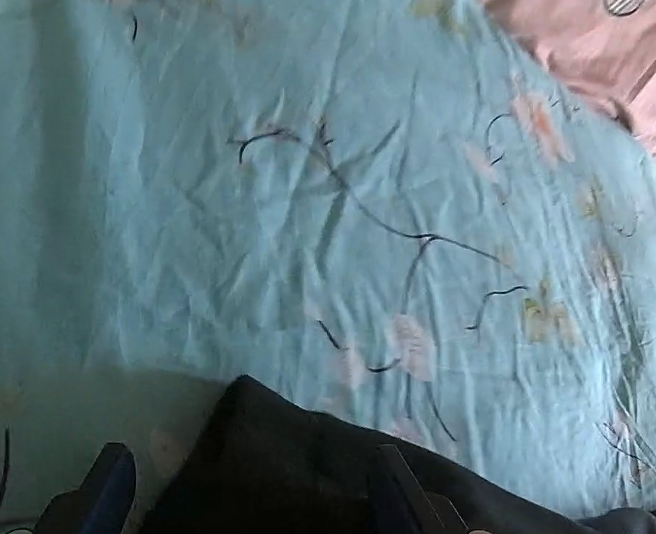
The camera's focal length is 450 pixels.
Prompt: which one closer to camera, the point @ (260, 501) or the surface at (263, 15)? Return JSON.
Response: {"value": "point @ (260, 501)"}

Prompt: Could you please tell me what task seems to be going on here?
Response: The gripper seems to be handling a piece of black fabric, perhaps to fold or arrange it.

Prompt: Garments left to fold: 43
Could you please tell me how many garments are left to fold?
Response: 43 garments

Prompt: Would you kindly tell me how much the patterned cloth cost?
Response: Sorry, the photo can't show that.

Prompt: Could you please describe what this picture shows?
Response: A wrinkled light blue cloth with a faded floral and branch pattern is spread out, with a piece of black fabric near the gripper at the bottom and some pink fabric in the top right corner.

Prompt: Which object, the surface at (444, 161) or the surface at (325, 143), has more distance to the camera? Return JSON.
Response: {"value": "surface at (444, 161)"}

